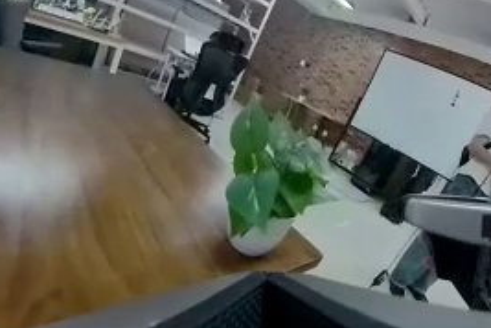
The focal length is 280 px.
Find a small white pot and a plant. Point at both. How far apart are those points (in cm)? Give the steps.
Small white pot: pixel (258, 242), depth ≈ 38.4 cm
Plant: pixel (278, 166), depth ≈ 33.2 cm
Offset in the image plane ≈ 11.7 cm
Depth offset = 38.4 − 33.2 = 5.2 cm
Straight-line distance = √(offset in the image plane² + depth offset²) = √(11.7² + 5.2²) = 12.8 cm
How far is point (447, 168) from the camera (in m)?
2.250
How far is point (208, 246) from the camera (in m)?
0.381
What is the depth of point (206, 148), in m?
0.735
